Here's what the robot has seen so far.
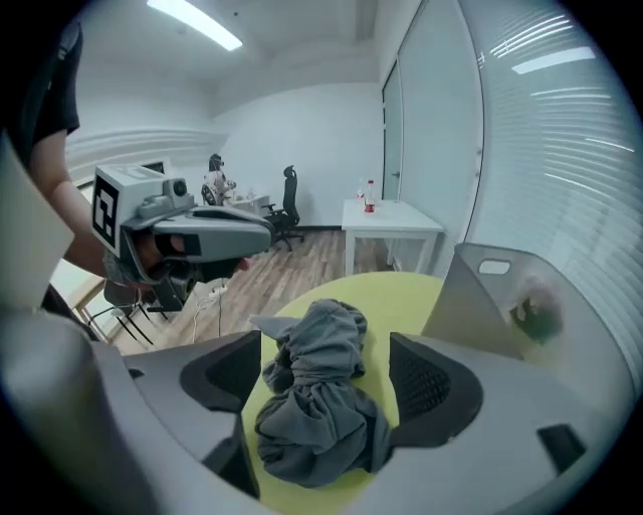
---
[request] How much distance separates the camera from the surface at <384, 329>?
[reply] The camera is 34 cm from the surface at <384, 329>.
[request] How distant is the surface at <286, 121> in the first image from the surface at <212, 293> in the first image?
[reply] approx 273 cm
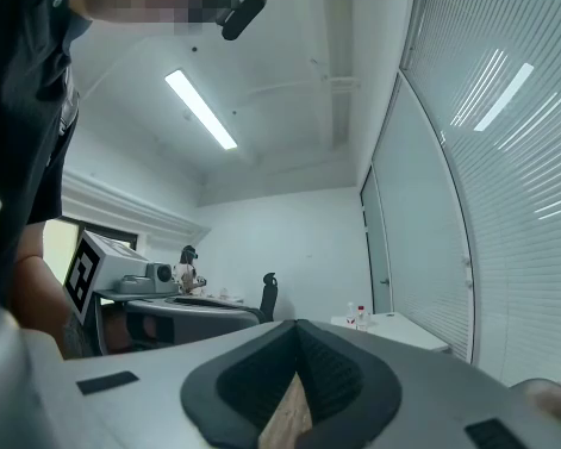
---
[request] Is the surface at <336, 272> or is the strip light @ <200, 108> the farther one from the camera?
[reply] The surface at <336, 272> is the more distant one.
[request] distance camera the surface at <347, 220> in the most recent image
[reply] Approximately 266 cm.
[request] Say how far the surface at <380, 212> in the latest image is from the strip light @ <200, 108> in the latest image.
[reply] approx 218 cm
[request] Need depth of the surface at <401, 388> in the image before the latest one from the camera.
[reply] 6 cm or so.
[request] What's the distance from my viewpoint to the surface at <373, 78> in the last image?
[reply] About 127 cm from the camera.
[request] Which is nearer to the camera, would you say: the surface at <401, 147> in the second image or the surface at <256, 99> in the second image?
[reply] the surface at <401, 147> in the second image
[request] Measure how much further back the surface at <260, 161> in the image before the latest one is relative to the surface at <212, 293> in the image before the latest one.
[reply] 80 cm.
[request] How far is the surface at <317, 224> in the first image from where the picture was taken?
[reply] I'd estimate 279 cm.
